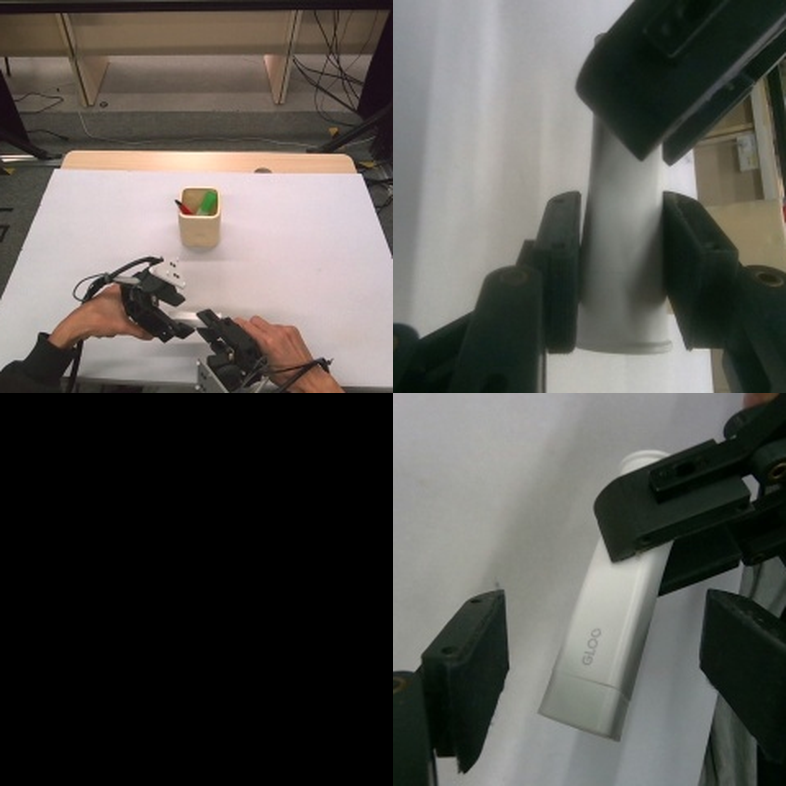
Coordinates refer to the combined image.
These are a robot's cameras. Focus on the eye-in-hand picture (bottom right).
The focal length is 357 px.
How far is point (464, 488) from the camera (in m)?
0.194
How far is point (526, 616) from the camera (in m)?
0.180
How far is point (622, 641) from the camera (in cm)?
9.1
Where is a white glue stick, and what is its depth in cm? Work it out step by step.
Pixel: (609, 645)
Edges: (578, 728), (623, 560)
Size in the image = sqrt((623 - 578)^2 + (728 - 560)^2) = 174 px
Real size ≈ 4.6 cm
Depth = focal length * real size / size in the image = 357 * 4.6 / 174 = 9.4 cm
